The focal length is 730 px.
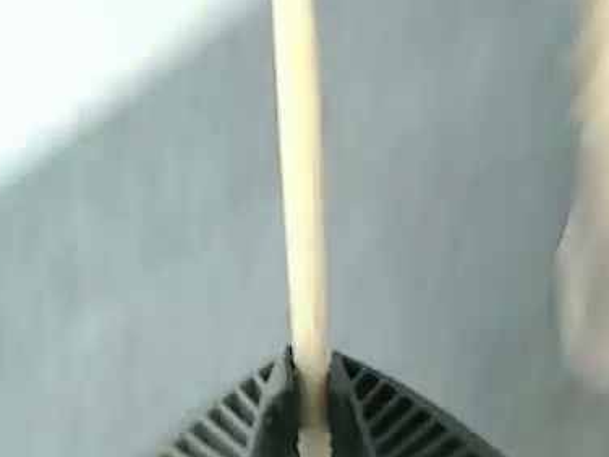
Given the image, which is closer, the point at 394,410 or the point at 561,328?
the point at 394,410

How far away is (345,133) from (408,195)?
5.0 centimetres

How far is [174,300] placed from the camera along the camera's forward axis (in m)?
0.39

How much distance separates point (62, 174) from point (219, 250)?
11.5 cm

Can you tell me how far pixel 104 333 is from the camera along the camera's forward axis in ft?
1.30

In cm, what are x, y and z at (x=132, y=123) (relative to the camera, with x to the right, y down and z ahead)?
(-9.9, -6.0, 43.6)

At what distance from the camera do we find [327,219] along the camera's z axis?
377mm

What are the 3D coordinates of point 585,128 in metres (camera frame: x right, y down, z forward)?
(0.136, -0.048, 0.349)

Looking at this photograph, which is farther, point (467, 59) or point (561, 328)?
point (467, 59)

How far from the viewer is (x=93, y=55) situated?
17.09 inches

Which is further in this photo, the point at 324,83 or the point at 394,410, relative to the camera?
the point at 324,83

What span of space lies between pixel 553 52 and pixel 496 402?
0.18 m

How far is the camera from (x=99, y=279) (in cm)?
40.9

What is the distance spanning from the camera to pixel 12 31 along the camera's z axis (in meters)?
0.40

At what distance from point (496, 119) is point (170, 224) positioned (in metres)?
0.18

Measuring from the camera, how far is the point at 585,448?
0.997ft

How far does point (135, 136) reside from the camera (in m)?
0.43
